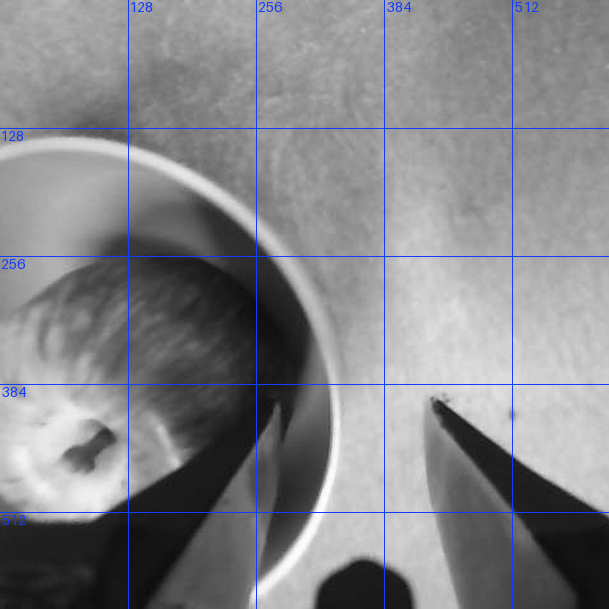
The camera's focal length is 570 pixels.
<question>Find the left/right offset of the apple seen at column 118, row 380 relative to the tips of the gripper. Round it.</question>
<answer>left 5 centimetres</answer>
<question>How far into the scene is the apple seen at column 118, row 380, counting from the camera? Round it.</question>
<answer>12 centimetres</answer>
